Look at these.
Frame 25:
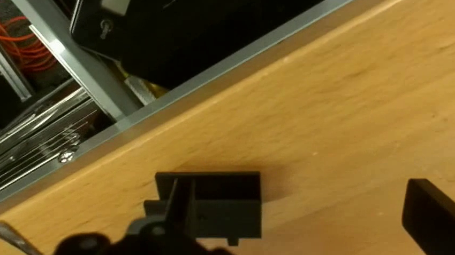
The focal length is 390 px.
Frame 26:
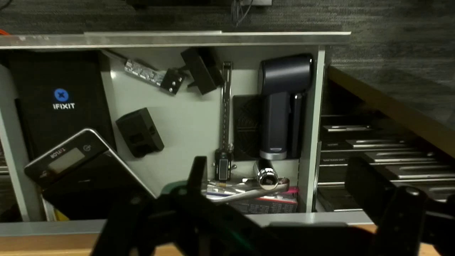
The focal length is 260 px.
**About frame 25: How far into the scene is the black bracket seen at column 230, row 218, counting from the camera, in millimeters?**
257

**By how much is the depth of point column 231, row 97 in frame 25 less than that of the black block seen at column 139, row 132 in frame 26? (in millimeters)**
182

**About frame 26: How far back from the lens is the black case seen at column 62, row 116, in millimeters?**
435

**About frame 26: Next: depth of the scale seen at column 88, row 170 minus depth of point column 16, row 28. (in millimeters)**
-698

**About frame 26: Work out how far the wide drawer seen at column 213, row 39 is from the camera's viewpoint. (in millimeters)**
372

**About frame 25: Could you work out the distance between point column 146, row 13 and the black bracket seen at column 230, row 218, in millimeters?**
192

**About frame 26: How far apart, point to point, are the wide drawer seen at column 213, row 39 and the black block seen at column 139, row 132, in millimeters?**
192

